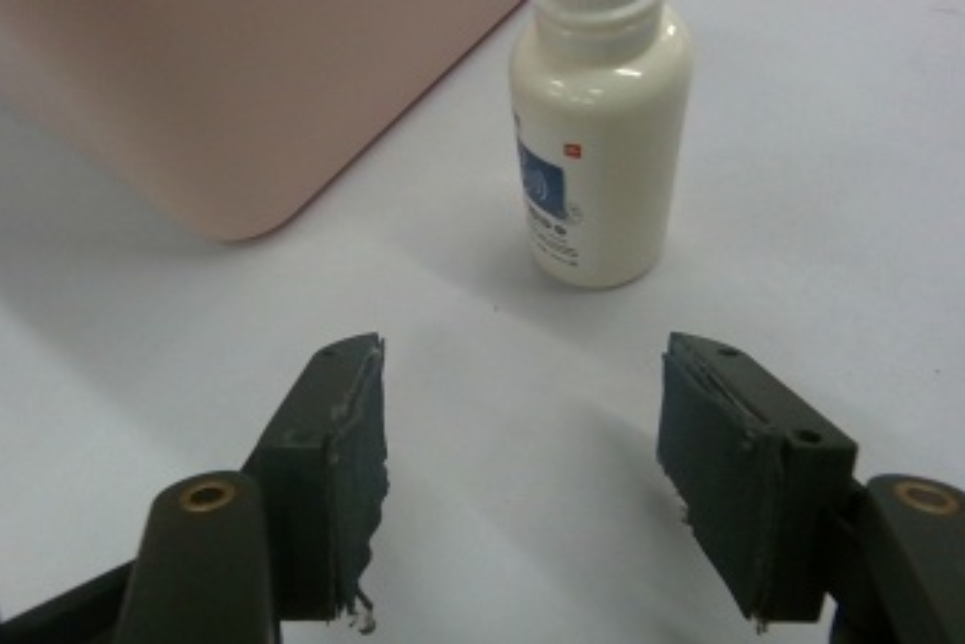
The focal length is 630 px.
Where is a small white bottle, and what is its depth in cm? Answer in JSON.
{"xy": [602, 137], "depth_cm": 10.3}
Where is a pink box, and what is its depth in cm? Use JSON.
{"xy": [206, 99], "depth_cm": 12.9}
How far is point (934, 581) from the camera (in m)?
0.053
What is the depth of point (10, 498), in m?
0.141
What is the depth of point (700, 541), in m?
0.086
